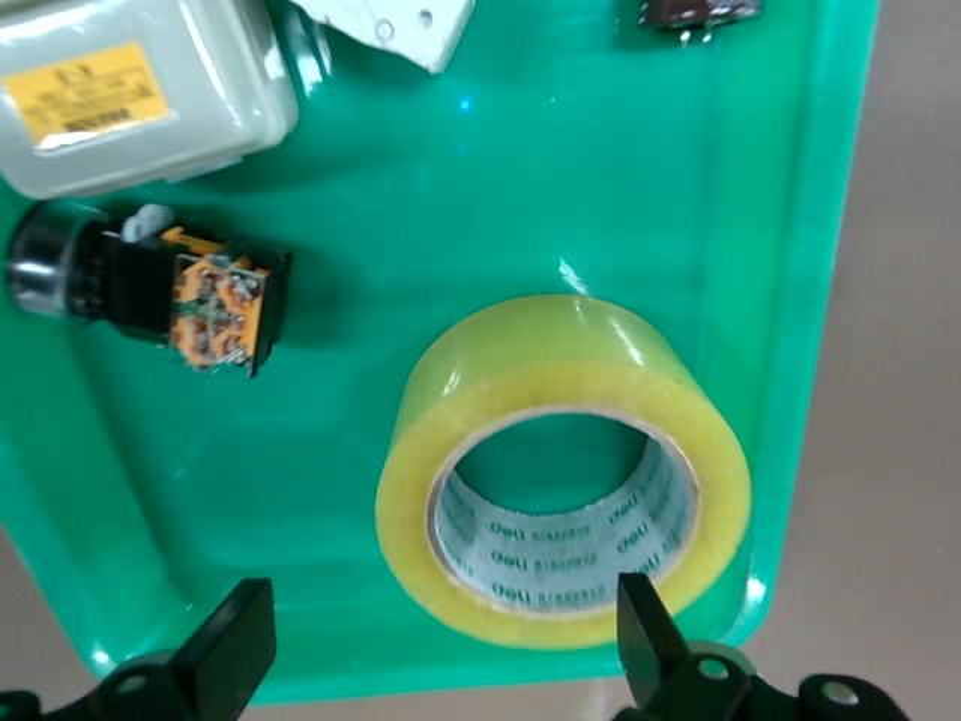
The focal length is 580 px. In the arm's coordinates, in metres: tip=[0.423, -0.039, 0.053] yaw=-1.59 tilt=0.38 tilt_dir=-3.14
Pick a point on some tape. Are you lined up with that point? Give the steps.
Tape: pixel (563, 472)
Going straight down, the gripper lands at: (451, 534)
Offset right in the picture ≈ 0.042 m
Offset up in the picture ≈ -0.008 m (measured in the arm's xy plane; from this camera angle, the point appears above the landing spot)
Picture right, in the arm's axes = (cos(yaw), sin(yaw)) = (cos(-1.59), sin(-1.59)) = (-0.019, -1.000)
Picture up, in the arm's axes = (-sin(yaw), cos(yaw)) = (1.000, -0.019)
Move = offset right × picture right + offset up × picture up = 0.042 × (-0.019, -1.000) + (-0.008) × (1.000, -0.019) = (-0.009, -0.042) m
New position = tip + move = (0.423, -0.039) + (-0.009, -0.042) = (0.414, -0.081) m
Length of the move = √((-0.009)² + (-0.042)²) = 0.043 m
Lined up (within 0.02 m)? 0.043 ≥ 0.02, so no
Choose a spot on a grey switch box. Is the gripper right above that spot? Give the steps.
Grey switch box: pixel (135, 90)
Going straight down, the gripper lands at: (451, 534)
Offset right in the picture ≈ -0.058 m
Offset up in the picture ≈ 0.128 m
Picture right, in the arm's axes = (cos(yaw), sin(yaw)) = (cos(-1.59), sin(-1.59)) = (-0.019, -1.000)
Picture up, in the arm's axes = (-sin(yaw), cos(yaw)) = (1.000, -0.019)
Move = offset right × picture right + offset up × picture up = -0.058 × (-0.019, -1.000) + 0.128 × (1.000, -0.019) = (0.129, 0.056) m
New position = tip + move = (0.423, -0.039) + (0.129, 0.056) = (0.552, 0.017) m
Length of the move = √(0.129² + 0.056²) = 0.141 m
Lined up (within 0.02 m)? 0.141 ≥ 0.02, so no
